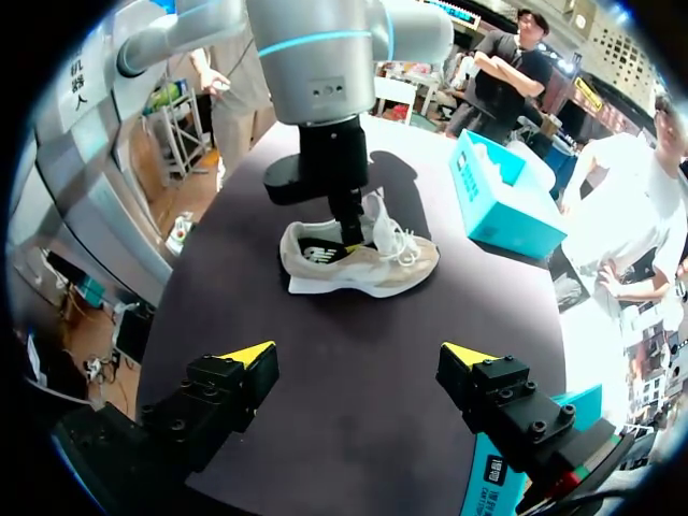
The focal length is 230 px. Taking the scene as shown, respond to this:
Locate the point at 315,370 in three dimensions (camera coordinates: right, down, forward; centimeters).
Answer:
(-6.8, 16.7, 32.4)

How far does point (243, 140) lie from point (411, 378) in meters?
1.118

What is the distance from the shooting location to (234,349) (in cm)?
31.4

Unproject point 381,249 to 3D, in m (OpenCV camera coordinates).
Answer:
(0.032, -0.021, 0.326)

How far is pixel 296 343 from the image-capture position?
1.116 ft

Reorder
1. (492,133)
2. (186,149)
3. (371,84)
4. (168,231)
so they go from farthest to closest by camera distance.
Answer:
(186,149)
(168,231)
(492,133)
(371,84)

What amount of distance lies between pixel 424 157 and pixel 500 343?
61.4 cm

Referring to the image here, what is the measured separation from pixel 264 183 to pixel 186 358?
32.6 cm

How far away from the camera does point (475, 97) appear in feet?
3.150

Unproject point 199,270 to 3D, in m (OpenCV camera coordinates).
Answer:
(-0.317, 0.012, 0.369)

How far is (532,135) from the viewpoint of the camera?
7.824ft

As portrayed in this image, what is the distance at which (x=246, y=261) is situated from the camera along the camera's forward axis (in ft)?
1.304

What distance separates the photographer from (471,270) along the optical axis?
472 millimetres

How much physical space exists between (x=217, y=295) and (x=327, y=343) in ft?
0.719

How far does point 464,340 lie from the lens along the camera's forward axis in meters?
0.384

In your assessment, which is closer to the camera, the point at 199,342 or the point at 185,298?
the point at 199,342

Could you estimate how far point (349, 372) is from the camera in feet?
1.085

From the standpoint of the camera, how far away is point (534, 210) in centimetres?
57.1

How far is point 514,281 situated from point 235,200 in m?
0.719

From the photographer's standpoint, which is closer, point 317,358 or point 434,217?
point 317,358

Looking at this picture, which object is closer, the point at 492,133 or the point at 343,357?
the point at 343,357

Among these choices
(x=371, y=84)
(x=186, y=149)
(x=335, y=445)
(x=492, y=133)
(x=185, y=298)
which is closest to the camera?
(x=371, y=84)

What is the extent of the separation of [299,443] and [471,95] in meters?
1.698
